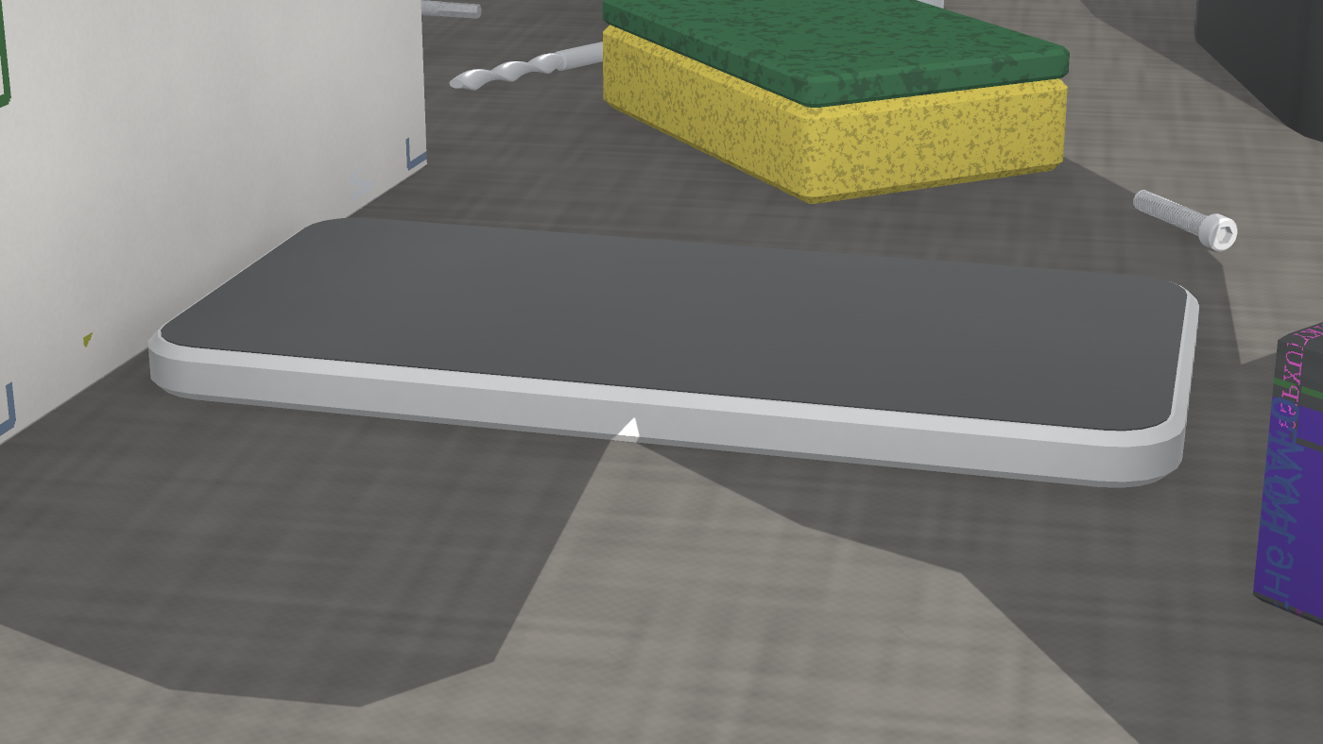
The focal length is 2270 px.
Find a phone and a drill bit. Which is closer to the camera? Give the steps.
Phone: at (705, 348), depth ~ 33.2 cm
Drill bit: at (532, 65), depth ~ 53.5 cm
Comparison: 33.2 < 53.5
Closer to the camera: phone
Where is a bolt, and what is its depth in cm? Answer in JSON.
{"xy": [1190, 220], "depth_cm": 41.0}
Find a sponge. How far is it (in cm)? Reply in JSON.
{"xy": [839, 91], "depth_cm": 42.7}
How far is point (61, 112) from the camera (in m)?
0.324
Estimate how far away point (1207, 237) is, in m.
0.404
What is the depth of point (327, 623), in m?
0.266
